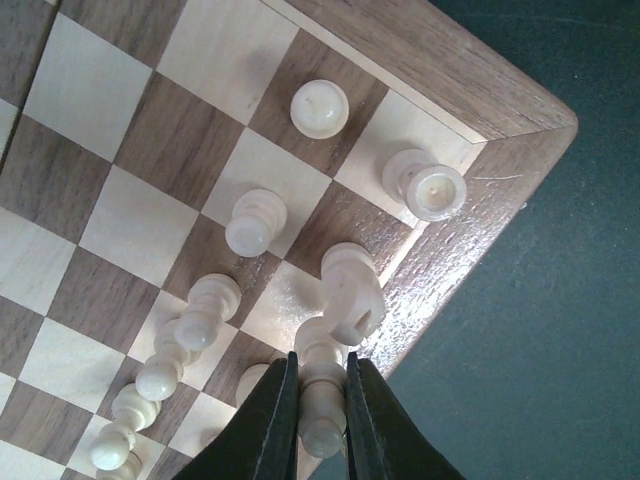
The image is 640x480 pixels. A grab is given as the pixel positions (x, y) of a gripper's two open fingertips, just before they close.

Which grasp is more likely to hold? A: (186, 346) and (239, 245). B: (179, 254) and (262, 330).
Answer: B

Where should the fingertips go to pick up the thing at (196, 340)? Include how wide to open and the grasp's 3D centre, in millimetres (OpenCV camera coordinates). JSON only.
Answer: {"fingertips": [[160, 269], [265, 325]], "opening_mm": 37, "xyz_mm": [-34, 17, 124]}

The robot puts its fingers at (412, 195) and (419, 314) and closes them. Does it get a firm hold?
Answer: No

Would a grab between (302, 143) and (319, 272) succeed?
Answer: No

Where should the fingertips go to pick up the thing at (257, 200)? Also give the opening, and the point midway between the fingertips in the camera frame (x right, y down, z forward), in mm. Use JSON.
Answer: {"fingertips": [[257, 161], [263, 267]], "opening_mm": 32, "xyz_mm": [-18, -8, 116]}

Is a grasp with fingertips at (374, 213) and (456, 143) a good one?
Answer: Yes

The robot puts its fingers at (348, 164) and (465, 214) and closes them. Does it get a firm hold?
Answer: Yes

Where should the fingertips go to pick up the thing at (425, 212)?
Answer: [[375, 228], [455, 124]]

